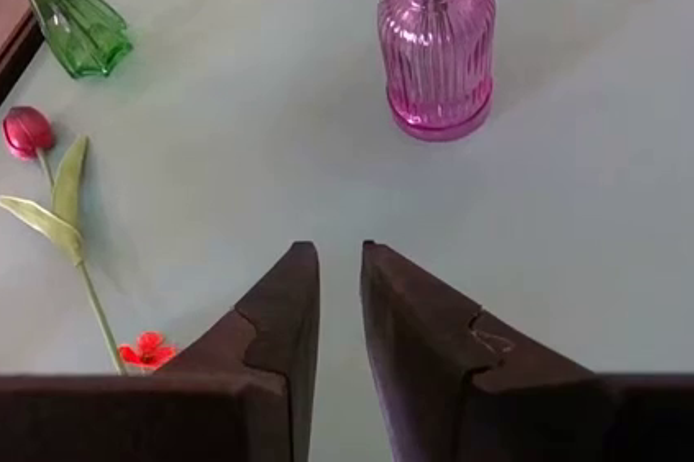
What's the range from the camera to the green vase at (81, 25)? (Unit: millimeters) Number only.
415

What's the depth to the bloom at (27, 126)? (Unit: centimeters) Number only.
39.9

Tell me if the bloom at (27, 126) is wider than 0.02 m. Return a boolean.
True

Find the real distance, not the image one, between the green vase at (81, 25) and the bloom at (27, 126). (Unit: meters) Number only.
0.090

